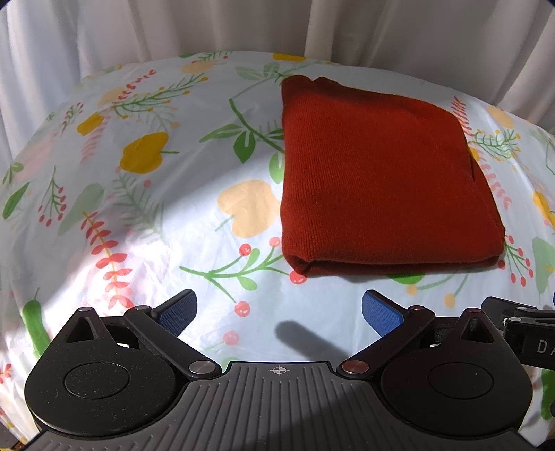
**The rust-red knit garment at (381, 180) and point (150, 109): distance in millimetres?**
362 millimetres

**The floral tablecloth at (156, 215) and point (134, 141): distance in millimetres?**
147 millimetres

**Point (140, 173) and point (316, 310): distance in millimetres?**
256 millimetres

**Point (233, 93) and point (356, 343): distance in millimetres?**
373 millimetres

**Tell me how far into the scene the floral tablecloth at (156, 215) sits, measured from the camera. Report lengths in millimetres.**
258 millimetres

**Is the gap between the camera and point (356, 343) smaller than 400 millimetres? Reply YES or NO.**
YES

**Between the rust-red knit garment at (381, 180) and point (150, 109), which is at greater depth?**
Point (150, 109)

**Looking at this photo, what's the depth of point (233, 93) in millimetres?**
362 millimetres

